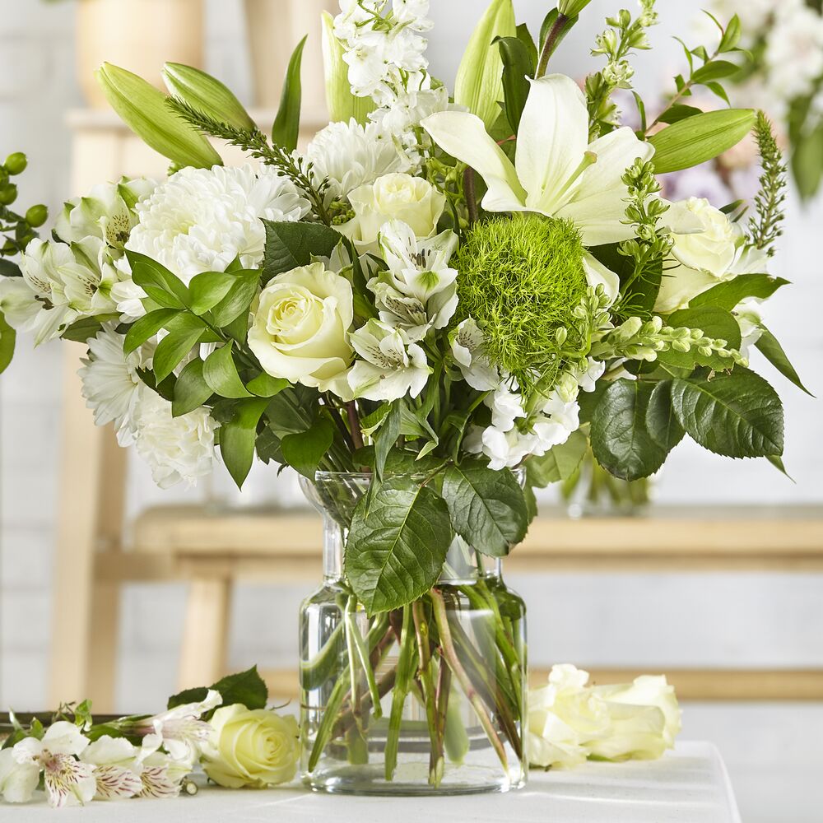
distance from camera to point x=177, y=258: 103.0 centimetres
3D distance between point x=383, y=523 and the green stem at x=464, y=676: 12.2 centimetres
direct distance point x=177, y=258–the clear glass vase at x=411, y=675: 30.4 centimetres
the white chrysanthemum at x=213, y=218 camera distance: 103.6 centimetres
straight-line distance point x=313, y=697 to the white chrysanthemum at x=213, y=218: 32.2 centimetres
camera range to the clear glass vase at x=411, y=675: 112.3 centimetres
